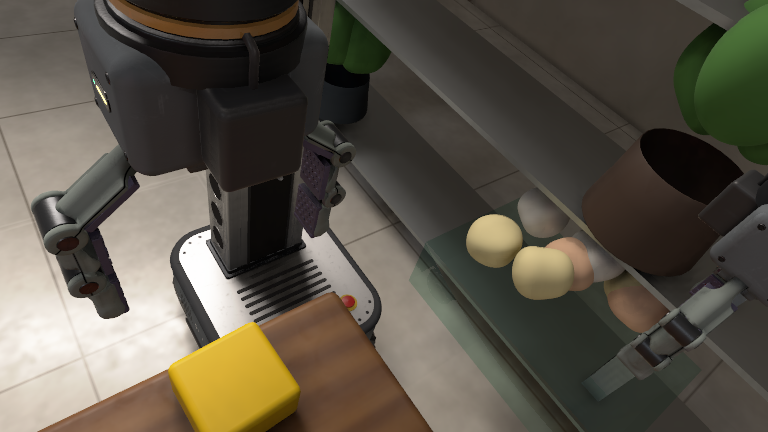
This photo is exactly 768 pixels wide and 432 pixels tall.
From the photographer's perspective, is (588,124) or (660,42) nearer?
(588,124)

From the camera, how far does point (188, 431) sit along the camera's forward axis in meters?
0.447

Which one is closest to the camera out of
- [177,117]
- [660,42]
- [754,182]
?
[177,117]

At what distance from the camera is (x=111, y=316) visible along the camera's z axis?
23.7 centimetres

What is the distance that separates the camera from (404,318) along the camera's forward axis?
1.504 meters

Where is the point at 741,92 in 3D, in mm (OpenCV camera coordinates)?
(503, -174, 684)

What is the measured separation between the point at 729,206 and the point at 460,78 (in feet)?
3.495

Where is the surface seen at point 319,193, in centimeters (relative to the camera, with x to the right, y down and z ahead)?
(-3.6, -1.3, 27.2)

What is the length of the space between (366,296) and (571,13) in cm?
218.1

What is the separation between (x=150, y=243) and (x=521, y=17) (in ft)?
7.954

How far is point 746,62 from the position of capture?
2.184 feet

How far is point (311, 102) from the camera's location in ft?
0.645

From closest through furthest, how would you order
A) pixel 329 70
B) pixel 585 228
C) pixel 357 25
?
pixel 585 228 < pixel 357 25 < pixel 329 70

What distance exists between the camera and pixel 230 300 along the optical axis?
1.146 meters

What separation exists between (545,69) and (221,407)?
2.763 metres

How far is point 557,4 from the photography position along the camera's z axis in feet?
8.779

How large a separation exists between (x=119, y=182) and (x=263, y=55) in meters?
0.082

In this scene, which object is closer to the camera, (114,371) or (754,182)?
(754,182)

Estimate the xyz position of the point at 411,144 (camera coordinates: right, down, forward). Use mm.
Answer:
(105, -272, 1852)

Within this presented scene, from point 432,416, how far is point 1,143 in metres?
1.630

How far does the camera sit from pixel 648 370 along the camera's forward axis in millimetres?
344

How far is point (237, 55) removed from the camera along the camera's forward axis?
15.2 centimetres

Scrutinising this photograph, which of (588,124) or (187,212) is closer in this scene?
(588,124)
